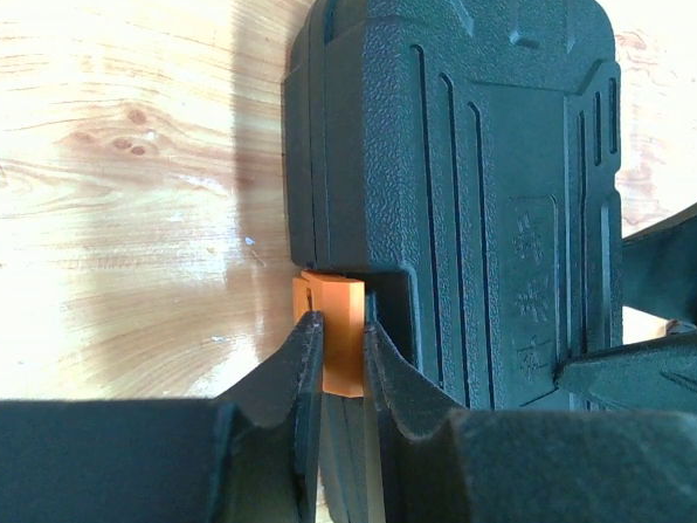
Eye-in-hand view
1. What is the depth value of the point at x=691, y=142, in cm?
38.1 centimetres.
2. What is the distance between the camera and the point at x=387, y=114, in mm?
140 millimetres.
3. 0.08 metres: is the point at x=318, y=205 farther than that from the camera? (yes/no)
Yes.
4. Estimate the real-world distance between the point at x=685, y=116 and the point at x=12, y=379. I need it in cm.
47.4 centimetres.
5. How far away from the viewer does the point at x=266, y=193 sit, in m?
0.183 metres.
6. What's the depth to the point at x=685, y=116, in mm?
374 millimetres.
